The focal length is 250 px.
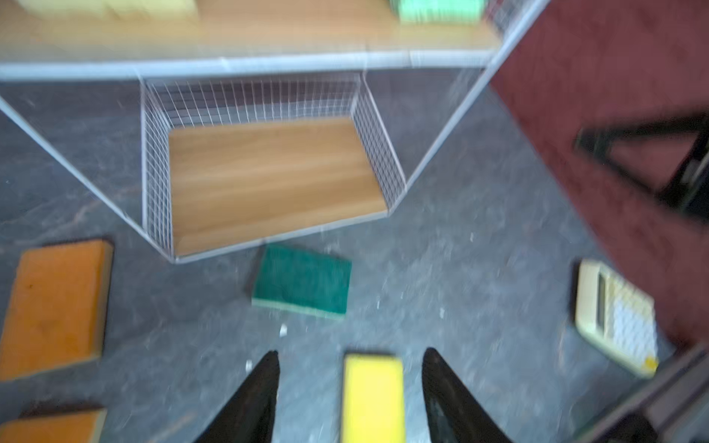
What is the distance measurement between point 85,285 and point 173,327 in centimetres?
9.5

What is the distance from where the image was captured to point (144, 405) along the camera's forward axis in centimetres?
24.9

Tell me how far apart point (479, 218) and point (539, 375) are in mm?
228

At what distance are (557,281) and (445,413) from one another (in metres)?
0.483

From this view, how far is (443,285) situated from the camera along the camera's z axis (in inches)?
15.03

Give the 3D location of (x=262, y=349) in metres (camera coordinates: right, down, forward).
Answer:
(-0.107, 0.139, 0.292)

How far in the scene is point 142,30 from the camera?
0.397 feet

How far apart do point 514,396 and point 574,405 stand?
0.094 m

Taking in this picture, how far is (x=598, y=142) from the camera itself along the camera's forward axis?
0.634 ft

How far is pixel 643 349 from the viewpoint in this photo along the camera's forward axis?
1.283 feet

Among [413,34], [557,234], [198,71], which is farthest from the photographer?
[557,234]

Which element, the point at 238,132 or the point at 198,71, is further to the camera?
the point at 238,132

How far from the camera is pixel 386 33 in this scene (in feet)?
0.538

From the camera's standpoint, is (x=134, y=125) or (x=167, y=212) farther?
(x=134, y=125)

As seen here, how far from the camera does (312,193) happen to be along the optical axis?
377 mm

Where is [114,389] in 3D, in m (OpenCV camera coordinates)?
(-0.239, 0.156, 0.248)

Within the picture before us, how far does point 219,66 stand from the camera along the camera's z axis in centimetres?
13.2

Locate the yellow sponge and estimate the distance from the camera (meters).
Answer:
(373,397), 0.282 meters
